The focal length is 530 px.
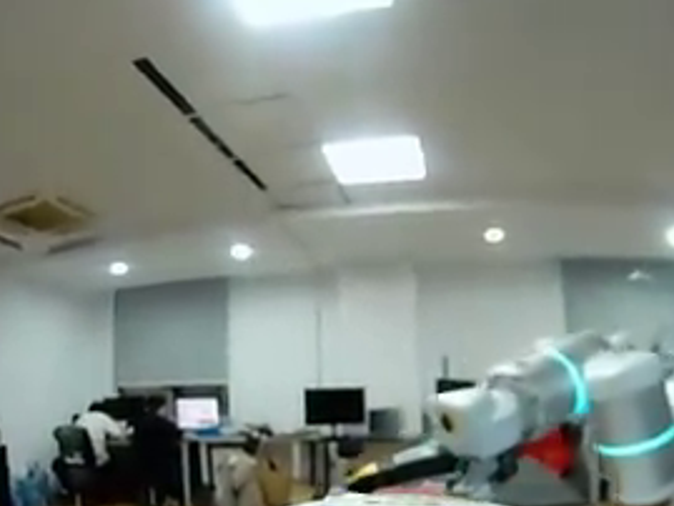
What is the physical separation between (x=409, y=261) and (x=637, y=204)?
7.371 feet

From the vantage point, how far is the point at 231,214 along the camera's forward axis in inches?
170.08

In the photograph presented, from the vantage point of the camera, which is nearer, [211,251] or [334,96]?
[334,96]

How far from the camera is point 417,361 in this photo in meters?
4.864

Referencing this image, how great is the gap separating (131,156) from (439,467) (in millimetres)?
3147

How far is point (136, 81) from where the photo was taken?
2.461 m

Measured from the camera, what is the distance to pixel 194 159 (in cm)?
336.0

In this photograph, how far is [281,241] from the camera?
4.806 meters

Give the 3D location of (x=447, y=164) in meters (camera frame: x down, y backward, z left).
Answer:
(-0.618, -3.522, -0.724)

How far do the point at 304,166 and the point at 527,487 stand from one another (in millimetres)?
2524

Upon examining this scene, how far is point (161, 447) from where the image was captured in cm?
471.1

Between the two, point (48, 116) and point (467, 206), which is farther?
point (467, 206)

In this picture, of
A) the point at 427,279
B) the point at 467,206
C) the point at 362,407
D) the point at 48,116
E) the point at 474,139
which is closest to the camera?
the point at 48,116

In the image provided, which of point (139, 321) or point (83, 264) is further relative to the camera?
point (139, 321)

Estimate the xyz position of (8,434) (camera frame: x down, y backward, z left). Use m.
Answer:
(1.499, -4.165, 3.202)

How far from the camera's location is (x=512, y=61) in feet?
7.821

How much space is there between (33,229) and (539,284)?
4.705 metres

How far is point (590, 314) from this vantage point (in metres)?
4.631

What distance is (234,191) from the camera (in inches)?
152.82

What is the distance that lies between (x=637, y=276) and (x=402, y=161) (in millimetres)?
2850

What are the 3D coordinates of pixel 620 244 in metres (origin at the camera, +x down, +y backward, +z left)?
(-0.184, -4.618, -2.691)

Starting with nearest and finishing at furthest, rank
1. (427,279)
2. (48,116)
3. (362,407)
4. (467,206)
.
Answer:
1. (48,116)
2. (467,206)
3. (362,407)
4. (427,279)

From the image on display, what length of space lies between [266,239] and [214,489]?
2416mm
